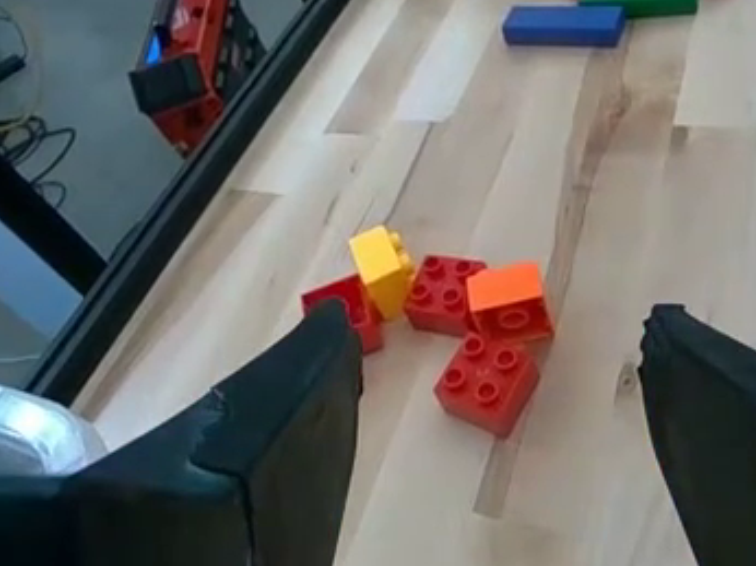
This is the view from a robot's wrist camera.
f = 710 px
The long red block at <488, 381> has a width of 3.5cm.
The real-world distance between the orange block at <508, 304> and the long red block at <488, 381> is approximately 3.4cm.
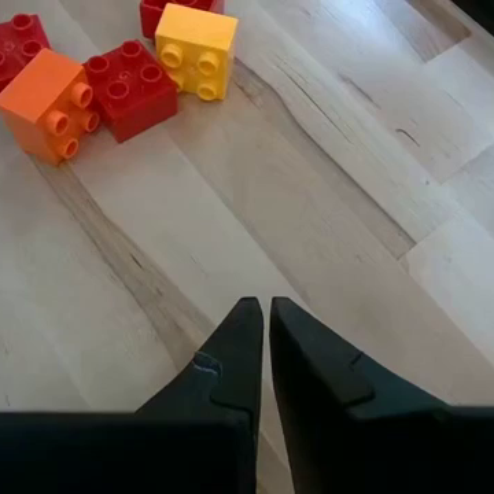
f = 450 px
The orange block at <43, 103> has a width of 4.0cm.
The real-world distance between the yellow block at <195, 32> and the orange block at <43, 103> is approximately 6.9cm.
